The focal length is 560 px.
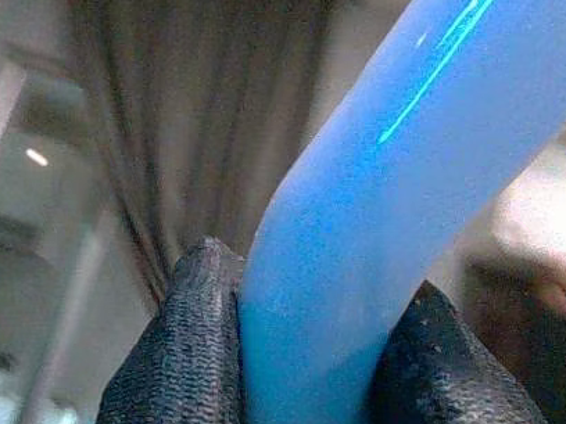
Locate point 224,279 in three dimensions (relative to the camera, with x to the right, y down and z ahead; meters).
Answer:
(-0.008, 0.009, 0.078)

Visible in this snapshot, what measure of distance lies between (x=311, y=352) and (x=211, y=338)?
1.2 centimetres

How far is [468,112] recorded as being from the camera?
6.5 centimetres

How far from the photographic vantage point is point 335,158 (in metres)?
0.067

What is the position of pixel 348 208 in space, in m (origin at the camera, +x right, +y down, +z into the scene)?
(0.007, 0.000, 0.066)

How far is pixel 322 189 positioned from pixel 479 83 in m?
0.021

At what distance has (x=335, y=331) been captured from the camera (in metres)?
0.068

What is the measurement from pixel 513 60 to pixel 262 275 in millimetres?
38

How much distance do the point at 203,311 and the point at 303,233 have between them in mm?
16

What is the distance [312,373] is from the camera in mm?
69

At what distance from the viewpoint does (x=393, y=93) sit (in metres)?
0.066

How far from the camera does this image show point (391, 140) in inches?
2.58

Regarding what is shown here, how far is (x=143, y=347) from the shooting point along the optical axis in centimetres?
6.4

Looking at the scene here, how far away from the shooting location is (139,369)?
0.201ft

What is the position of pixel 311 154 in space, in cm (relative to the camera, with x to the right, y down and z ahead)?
(0.3, -0.7, 6.9)

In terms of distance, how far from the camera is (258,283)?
71 mm
